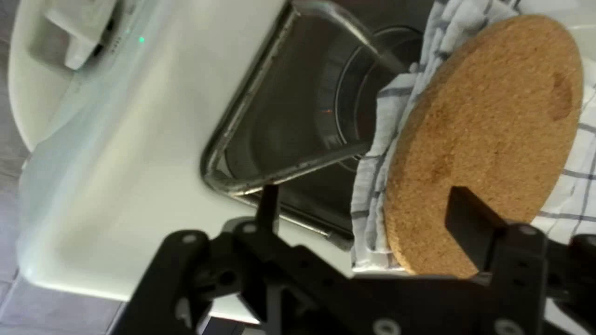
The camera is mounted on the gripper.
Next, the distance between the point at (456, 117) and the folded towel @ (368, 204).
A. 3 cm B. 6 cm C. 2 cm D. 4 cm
B. 6 cm
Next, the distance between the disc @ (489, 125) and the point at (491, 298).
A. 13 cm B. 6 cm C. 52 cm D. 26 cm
A. 13 cm
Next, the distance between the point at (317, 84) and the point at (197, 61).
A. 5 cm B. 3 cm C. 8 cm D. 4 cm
C. 8 cm
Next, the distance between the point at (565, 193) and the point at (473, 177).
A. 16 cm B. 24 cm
A. 16 cm
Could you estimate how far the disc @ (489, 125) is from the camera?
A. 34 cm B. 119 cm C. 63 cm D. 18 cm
D. 18 cm
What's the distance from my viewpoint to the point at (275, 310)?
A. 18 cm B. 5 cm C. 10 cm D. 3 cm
C. 10 cm
